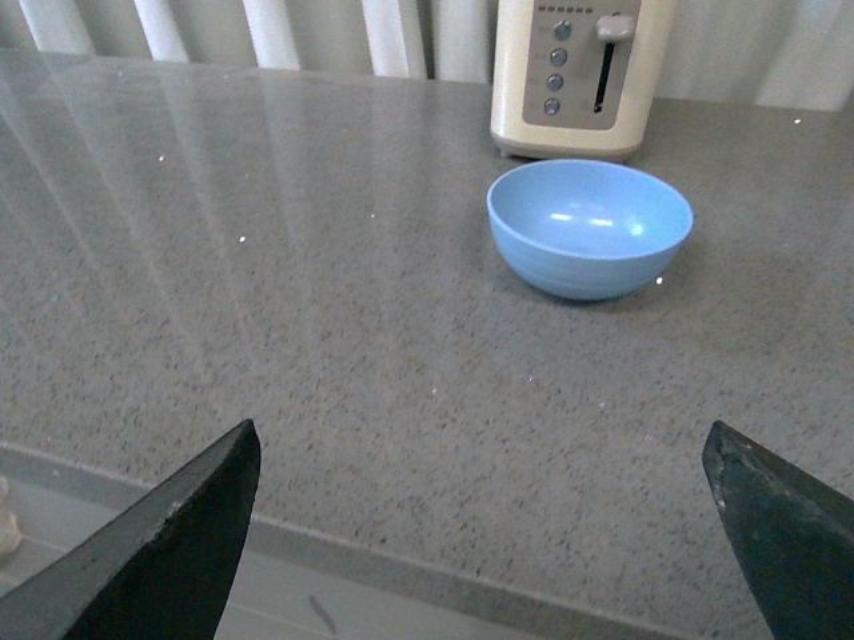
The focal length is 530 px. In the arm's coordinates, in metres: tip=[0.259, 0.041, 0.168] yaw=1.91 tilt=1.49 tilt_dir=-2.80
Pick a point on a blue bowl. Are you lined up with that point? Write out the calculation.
Blue bowl: at (589, 230)
Where the gripper would land if it went straight down: below the image
Gap right in the image ~ 0.115 m
Gap up in the image ~ 0.307 m
Image right, in the arm's axes = (cos(yaw), sin(yaw)) = (cos(1.91), sin(1.91)) = (-0.333, 0.943)
Image up, in the arm's axes = (-sin(yaw), cos(yaw)) = (-0.943, -0.333)
Move = gap right * image right + gap up * image up = 0.115 * (-0.333, 0.943) + 0.307 * (-0.943, -0.333) = (-0.328, 0.006) m
Target = tip + move = (0.259, 0.041) + (-0.328, 0.006) = (-0.069, 0.047) m
Distance to move = sqrt((-0.328)**2 + 0.006**2) = 0.328 m
Lined up (within 0.02 m)? 0.328 >= 0.02, so no
